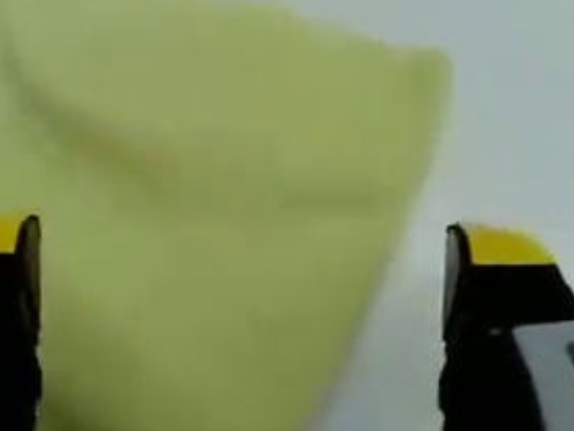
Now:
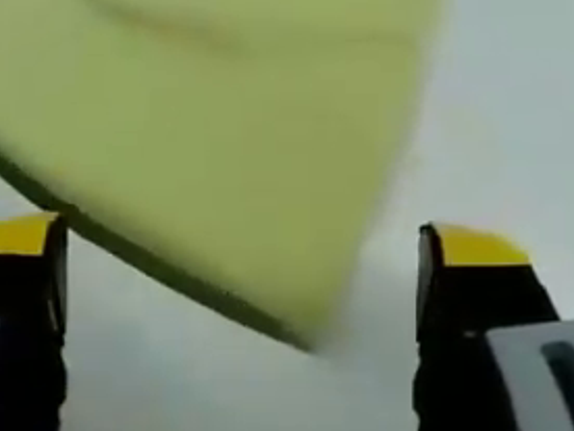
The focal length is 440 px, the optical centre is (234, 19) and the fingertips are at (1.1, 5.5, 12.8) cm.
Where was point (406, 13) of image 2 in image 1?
[391, 146]
